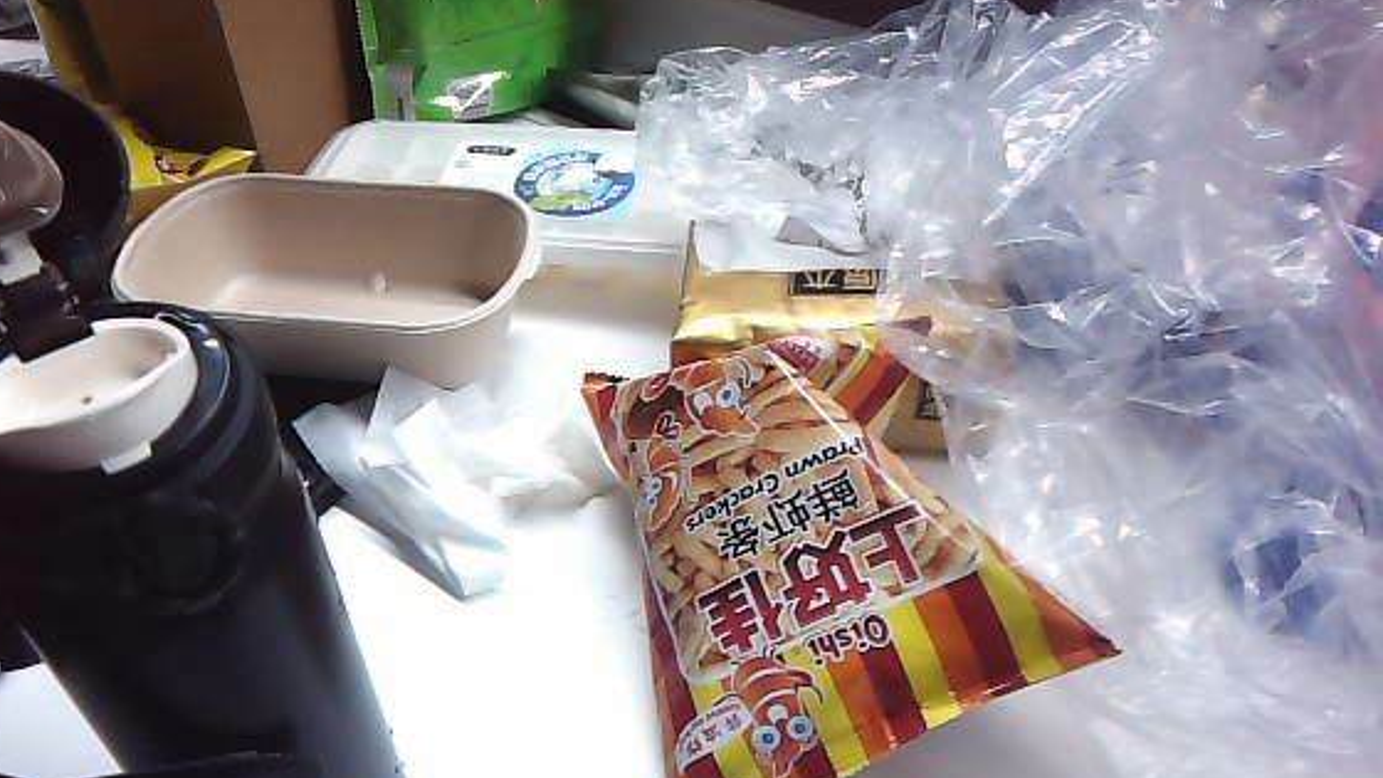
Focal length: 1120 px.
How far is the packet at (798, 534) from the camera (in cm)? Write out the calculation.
True span ≈ 14.5 cm
Edge pixels: (717, 359), (898, 746)
Span in the image = sqrt((898 - 717)^2 + (746 - 359)^2) = 427 px
Distance from the camera = focal length * true span / span in the image = 1120 * 14.5 / 427 = 38.0 cm
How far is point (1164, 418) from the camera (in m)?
0.324
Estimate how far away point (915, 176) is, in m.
0.444
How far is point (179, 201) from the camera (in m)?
0.539
